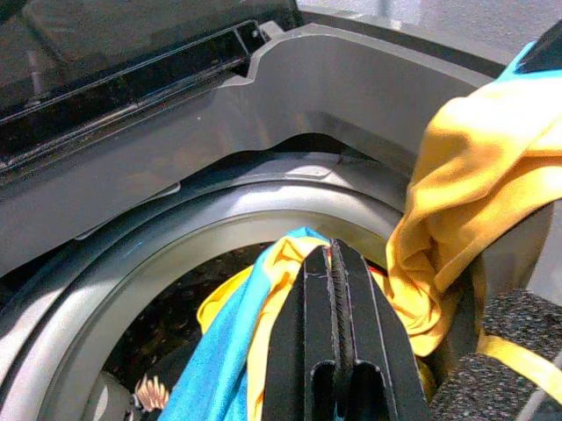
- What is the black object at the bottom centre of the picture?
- It is a black gripper, seen reaching into the machine.
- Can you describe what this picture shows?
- A black gripper reaches into the open top of what looks like a washing machine, with yellow-orange and blue fabric around it.
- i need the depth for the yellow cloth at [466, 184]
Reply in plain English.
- The yellow cloth at [466, 184] sits about 0.167 meters away.
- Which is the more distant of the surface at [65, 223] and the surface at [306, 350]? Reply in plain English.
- The surface at [65, 223] lies farther out.
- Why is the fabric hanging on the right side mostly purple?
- The fabric on the right isn't purple; it is mostly yellow-orange.
